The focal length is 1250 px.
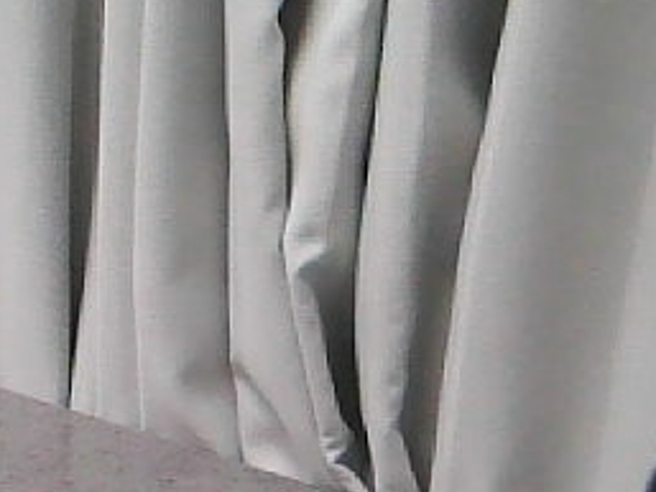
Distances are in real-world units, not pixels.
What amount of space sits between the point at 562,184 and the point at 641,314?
78mm

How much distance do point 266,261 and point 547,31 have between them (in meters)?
0.19

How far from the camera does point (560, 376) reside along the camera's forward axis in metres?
0.64

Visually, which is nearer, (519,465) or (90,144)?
(519,465)

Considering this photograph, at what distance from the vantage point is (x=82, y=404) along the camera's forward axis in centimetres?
75.1

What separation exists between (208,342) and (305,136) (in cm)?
14.9

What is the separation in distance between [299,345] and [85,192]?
0.593 feet

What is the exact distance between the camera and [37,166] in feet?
2.38

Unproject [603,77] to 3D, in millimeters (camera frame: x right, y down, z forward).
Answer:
(128, -79, 593)

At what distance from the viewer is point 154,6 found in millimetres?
649

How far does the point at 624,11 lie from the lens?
58.6 centimetres

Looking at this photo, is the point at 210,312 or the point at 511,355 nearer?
the point at 511,355

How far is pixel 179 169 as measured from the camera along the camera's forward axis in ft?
2.21

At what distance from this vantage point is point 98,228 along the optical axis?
71.4 centimetres

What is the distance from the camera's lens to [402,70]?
0.60 m

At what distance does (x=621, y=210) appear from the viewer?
2.024 feet

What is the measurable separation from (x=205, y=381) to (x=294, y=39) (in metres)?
0.21

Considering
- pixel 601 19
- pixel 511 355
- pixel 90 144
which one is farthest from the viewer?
pixel 90 144

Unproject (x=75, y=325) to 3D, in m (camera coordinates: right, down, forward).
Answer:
(-0.155, 0.049, 0.758)

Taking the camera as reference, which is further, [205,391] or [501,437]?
[205,391]

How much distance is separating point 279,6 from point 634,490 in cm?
29.9

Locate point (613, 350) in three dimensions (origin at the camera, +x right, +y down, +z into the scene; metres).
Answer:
(0.140, 0.051, 0.636)

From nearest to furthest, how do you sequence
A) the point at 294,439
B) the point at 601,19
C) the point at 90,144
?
1. the point at 601,19
2. the point at 294,439
3. the point at 90,144
